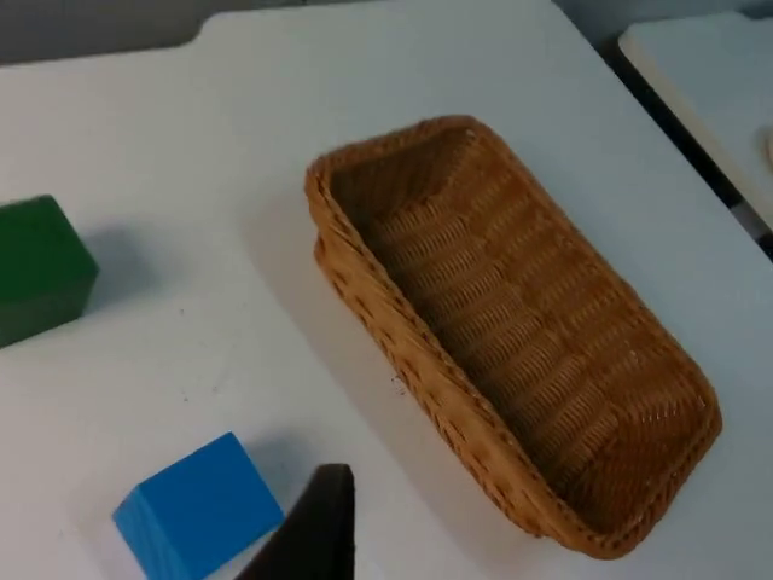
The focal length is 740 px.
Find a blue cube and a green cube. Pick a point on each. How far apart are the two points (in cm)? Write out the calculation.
Blue cube: at (199, 509), depth ~ 33.3 cm
Green cube: at (36, 272), depth ~ 36.0 cm
Gap across the image ~ 13.7 cm
Depth gap = 36.0 - 33.3 = 2.7 cm
Distance = sqrt(gap across the image**2 + depth gap**2) = sqrt(13.7**2 + 2.7**2) = 14.0 cm
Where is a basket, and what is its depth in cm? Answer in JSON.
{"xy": [364, 296], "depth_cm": 47.1}
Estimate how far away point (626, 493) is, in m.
0.464
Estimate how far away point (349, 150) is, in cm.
50.0
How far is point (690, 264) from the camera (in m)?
0.750
